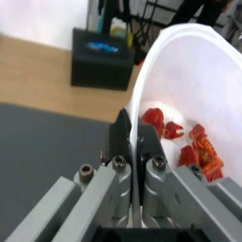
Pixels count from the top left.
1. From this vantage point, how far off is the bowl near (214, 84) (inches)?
8.4 inches.
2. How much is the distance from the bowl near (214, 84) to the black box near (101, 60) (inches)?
14.4 inches.
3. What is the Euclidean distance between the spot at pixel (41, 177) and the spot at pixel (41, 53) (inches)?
15.0 inches.
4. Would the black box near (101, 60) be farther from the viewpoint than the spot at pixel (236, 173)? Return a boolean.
True
